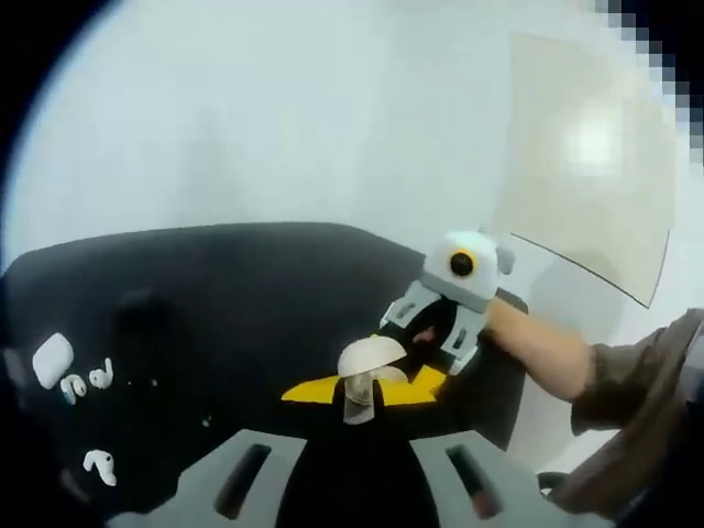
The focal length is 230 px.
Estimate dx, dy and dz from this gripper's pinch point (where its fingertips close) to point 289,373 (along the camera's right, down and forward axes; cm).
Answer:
(-5.2, 3.2, 4.5)

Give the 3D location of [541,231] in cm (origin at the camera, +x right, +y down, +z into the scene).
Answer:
(48.2, -10.3, 46.4)

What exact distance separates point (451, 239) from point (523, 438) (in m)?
0.807

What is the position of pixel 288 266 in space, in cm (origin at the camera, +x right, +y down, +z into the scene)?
(-11.5, -0.7, 37.3)

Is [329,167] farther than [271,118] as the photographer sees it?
Yes

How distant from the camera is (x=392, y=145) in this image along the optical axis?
707mm

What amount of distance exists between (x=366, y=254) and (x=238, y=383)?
1.419 feet

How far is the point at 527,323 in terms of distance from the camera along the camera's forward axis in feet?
0.768

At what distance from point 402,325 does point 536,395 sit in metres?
0.652

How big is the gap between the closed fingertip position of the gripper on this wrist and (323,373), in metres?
0.069

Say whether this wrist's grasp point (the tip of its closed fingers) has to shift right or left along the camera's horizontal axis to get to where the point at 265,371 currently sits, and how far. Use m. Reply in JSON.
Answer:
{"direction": "left", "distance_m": 0.071}

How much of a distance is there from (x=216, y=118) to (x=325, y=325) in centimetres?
55.8

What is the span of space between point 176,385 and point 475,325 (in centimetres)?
25.8

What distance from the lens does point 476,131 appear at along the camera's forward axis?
0.520 metres

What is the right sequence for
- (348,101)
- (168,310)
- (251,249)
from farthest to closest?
(348,101) → (251,249) → (168,310)

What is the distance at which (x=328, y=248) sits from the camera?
52.6cm

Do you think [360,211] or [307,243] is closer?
[307,243]

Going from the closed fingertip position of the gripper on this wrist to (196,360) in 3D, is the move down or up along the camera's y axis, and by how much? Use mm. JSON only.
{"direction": "down", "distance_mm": 23}

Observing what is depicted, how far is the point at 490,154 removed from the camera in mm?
515

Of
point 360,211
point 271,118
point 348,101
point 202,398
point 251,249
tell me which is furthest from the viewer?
point 360,211

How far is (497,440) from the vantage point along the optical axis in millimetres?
125

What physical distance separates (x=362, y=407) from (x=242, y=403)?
8.4 cm

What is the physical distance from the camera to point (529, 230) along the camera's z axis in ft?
1.600

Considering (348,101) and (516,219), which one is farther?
(348,101)

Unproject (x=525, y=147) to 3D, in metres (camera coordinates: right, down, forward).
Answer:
(0.453, -0.333, 0.443)

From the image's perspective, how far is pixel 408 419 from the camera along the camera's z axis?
0.229 ft

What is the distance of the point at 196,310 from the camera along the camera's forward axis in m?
0.202
